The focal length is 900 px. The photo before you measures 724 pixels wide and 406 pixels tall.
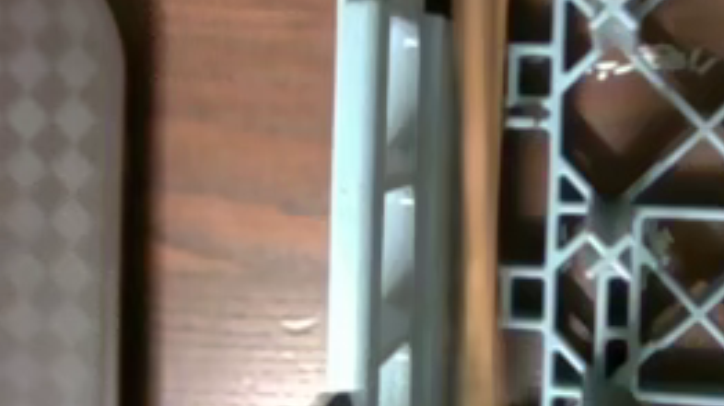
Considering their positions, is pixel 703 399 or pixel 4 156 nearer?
pixel 703 399

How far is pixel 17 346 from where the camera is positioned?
13.26 inches

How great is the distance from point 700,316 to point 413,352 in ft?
0.287

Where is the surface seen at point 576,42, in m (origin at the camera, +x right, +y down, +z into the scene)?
(0.065, -0.048, 0.263)

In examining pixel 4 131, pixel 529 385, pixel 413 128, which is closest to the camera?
pixel 413 128

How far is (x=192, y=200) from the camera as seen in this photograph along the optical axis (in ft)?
1.036

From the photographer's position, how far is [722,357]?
0.259 m

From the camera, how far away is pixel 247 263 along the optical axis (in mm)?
312

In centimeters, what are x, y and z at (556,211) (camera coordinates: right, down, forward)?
(5.8, 0.2, 26.3)

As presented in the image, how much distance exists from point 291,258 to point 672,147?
13.1cm

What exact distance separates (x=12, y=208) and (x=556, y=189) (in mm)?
191

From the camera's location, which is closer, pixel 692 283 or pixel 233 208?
pixel 692 283

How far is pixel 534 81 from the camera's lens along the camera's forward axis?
267 mm

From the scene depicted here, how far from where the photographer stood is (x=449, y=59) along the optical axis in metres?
0.244

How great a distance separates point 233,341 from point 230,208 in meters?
0.045

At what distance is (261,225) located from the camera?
1.016 feet

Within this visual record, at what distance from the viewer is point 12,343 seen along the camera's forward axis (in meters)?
0.337

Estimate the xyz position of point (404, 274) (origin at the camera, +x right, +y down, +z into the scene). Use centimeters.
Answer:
(1.1, 1.7, 21.8)

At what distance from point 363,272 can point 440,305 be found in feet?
0.178

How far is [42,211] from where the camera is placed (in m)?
0.329

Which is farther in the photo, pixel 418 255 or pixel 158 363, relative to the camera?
pixel 158 363

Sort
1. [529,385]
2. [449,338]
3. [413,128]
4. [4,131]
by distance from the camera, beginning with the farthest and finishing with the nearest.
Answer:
1. [4,131]
2. [529,385]
3. [449,338]
4. [413,128]
